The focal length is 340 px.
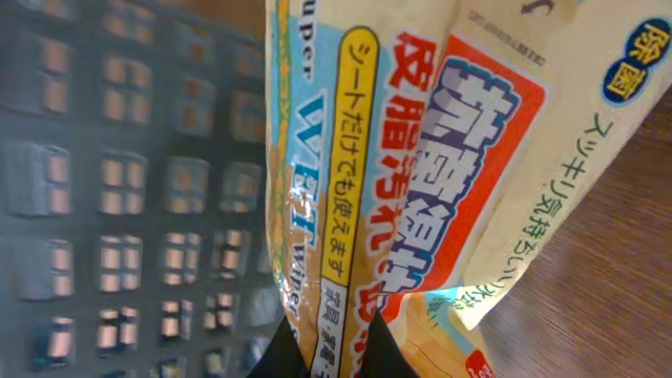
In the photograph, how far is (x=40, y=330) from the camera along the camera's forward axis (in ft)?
0.43

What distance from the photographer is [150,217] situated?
0.461ft

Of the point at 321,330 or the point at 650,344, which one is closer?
the point at 321,330

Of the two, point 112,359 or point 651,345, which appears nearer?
point 651,345

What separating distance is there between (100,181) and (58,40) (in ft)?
0.16

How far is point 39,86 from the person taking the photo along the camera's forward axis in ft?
0.36

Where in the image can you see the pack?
[421,158]

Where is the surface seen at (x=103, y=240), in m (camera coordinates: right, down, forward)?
(-0.091, 0.020, 0.132)

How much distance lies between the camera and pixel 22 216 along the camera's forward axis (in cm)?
11.5

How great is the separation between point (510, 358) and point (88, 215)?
0.643 ft

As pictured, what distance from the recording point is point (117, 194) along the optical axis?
5.15 inches

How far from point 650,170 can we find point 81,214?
0.688 ft

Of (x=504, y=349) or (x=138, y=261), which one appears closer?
(x=138, y=261)

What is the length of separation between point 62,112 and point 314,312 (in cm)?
11.4

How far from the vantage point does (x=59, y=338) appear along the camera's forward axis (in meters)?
0.14

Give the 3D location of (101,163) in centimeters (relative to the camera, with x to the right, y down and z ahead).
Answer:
(-8.7, -1.0, 12.5)

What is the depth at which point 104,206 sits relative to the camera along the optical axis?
129 millimetres

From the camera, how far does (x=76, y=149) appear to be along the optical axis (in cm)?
12.0
